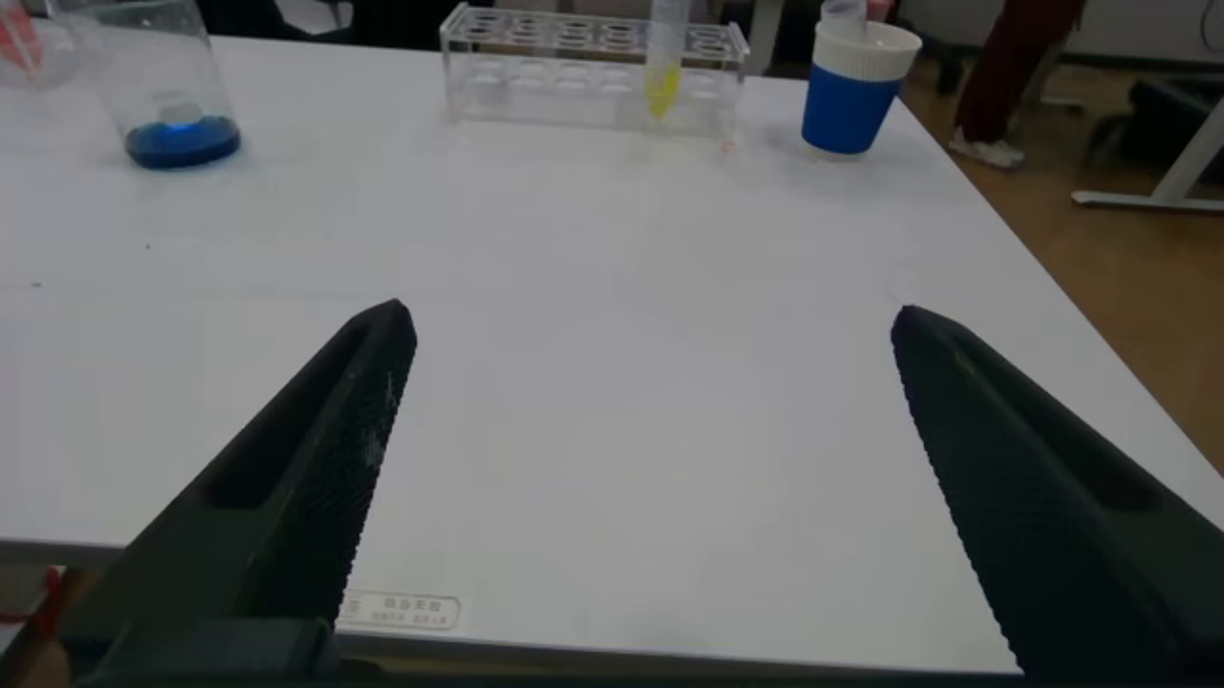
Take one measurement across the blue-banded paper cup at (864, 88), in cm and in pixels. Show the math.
Actual span ≈ 6.5 cm
Edges: (809, 80), (896, 94)
Apparent span = √((896 - 809)² + (94 - 80)²) = 88 px
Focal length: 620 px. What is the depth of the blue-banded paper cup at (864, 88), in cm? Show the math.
Distance from the camera = focal length · actual span / apparent span = 620 · 6.5 / 88 = 45.8 cm
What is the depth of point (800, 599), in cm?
23.0
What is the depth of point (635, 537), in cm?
24.4
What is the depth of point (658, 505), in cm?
25.6
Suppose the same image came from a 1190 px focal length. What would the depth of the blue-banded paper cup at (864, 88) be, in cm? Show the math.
Distance from the camera = focal length · actual span / apparent span = 1190 · 6.5 / 88 = 87.9 cm
